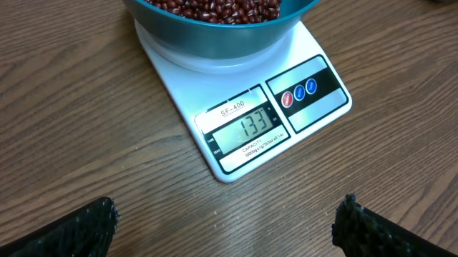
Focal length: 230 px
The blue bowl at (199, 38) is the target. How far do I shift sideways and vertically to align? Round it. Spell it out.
two centimetres to the left, six centimetres up

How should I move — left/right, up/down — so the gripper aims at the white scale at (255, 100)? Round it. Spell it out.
two centimetres to the right, zero centimetres up

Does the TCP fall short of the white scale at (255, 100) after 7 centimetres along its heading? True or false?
true

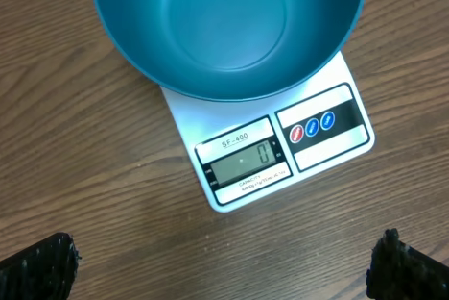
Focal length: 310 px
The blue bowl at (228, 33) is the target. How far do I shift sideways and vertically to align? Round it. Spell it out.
zero centimetres to the right, four centimetres up

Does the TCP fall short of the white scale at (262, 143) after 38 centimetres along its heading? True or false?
false

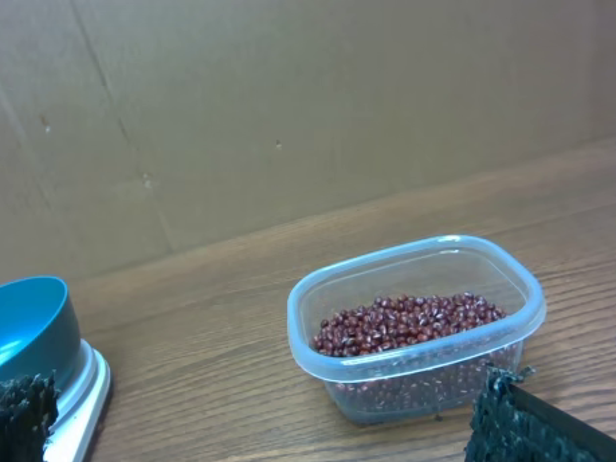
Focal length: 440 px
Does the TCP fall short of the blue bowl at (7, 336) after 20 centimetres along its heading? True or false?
true

